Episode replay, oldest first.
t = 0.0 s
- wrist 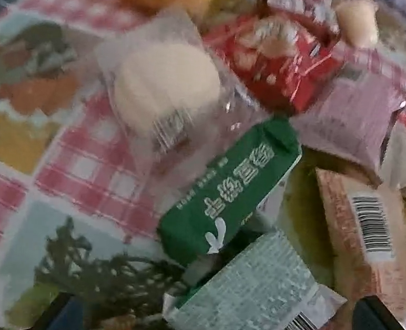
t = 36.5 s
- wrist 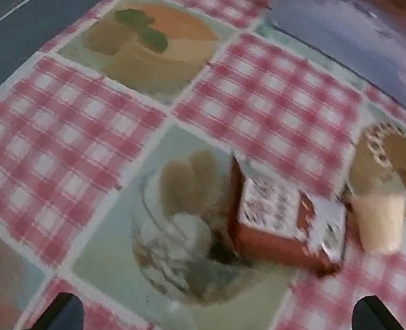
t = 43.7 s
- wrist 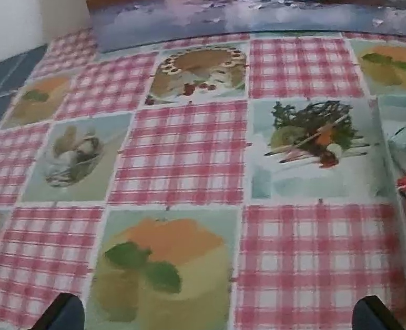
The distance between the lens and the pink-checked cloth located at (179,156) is 30 cm.
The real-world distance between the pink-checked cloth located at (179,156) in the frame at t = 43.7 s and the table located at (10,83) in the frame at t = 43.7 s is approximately 43 cm.
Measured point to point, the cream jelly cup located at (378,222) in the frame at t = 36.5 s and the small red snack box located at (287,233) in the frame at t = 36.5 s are 6 cm apart.
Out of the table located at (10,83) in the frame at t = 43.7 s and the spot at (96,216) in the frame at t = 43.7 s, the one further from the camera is the table located at (10,83) in the frame at t = 43.7 s.
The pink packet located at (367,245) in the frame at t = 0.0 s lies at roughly 14 cm from the camera.
